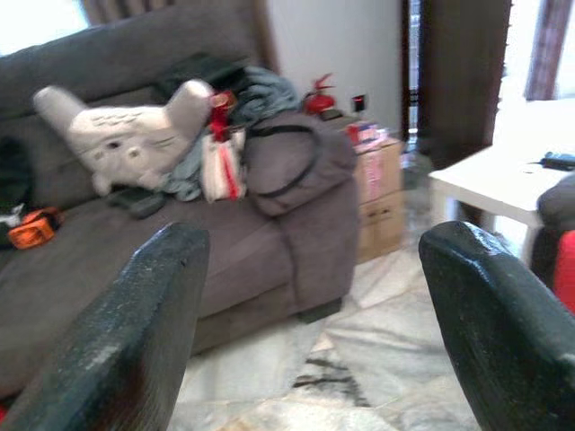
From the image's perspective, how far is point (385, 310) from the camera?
1.100 metres

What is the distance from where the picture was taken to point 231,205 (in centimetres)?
92.2

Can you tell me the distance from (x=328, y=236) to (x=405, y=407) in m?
0.446

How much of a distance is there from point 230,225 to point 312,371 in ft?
1.470

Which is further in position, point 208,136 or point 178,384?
point 208,136

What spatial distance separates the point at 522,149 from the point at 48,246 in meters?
1.391

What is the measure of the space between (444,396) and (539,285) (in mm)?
954

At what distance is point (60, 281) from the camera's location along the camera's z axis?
82.6 centimetres

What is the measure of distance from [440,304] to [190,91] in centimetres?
91.9

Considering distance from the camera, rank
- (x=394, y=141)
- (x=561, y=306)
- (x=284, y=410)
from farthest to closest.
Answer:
(x=394, y=141) > (x=284, y=410) > (x=561, y=306)

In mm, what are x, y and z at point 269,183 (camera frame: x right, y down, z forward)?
(-47, -71, 840)

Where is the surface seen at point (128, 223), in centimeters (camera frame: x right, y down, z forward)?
(-41.4, 2.2, 92.6)

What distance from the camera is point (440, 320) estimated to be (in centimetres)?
8.9

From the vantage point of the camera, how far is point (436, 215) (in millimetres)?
1116

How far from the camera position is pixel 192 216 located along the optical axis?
2.980ft

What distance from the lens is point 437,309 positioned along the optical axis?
91 mm

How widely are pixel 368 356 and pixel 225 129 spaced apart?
704mm

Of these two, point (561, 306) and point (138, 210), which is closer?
point (561, 306)

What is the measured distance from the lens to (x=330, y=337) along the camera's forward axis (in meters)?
1.045

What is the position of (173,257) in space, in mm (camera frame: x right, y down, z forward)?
(-24, 9, 75)

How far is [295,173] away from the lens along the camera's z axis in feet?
2.725

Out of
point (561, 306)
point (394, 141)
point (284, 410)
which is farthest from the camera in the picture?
point (394, 141)

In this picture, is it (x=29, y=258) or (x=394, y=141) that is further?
(x=394, y=141)
